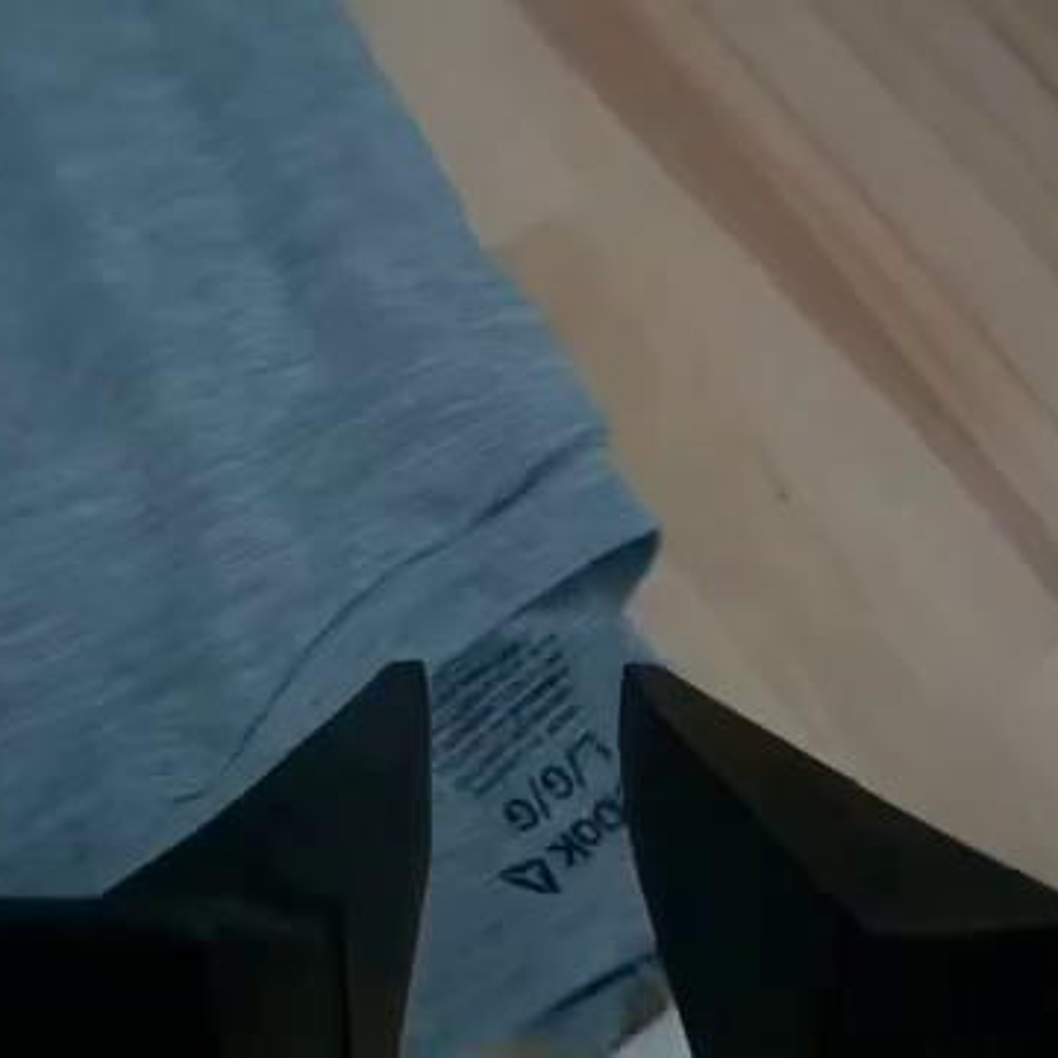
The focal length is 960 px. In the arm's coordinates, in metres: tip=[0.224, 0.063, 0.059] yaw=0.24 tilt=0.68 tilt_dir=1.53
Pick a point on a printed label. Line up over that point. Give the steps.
Printed label: pixel (504, 692)
Spot straight below the gripper: (402, 745)
Gap right in the image: about 0.019 m
Gap up in the image: about 0.010 m
Image right, in the arm's axes = (cos(yaw), sin(yaw)) = (cos(0.24), sin(0.24)) = (0.971, 0.238)
Image up, in the arm's axes = (-sin(yaw), cos(yaw)) = (-0.238, 0.971)
Move = gap right * image right + gap up * image up = 0.019 * (0.971, 0.238) + 0.010 * (-0.238, 0.971) = (0.016, 0.014) m
Goal = tip + move = (0.224, 0.063) + (0.016, 0.014) = (0.240, 0.077) m
Distance to move = sqrt(0.016^2 + 0.014^2) = 0.021 m
Already lined up (within 0.02 m)? 0.021 >= 0.02, so no
